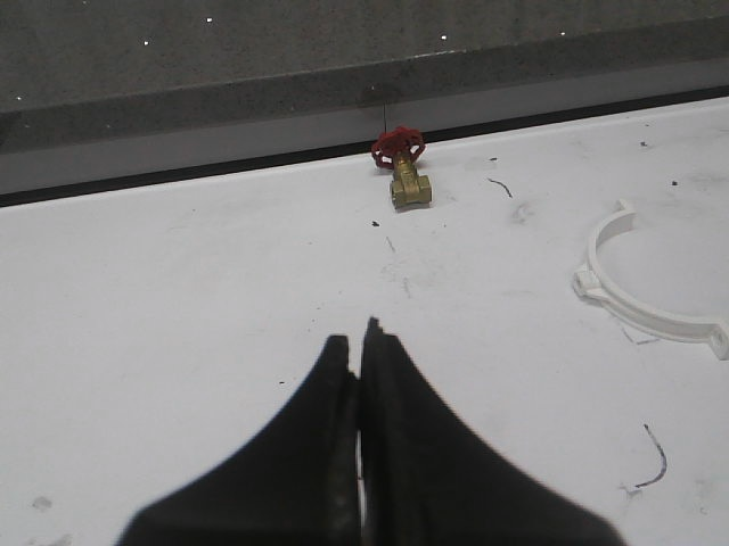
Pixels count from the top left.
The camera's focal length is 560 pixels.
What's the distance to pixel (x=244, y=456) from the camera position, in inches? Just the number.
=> 2.9
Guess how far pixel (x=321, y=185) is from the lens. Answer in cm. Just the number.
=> 53.7
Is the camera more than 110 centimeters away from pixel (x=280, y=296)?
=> no
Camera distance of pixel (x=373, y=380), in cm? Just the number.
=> 10.6
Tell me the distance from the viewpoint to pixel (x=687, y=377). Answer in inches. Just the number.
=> 14.2
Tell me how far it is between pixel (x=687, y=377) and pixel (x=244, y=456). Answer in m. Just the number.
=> 0.368
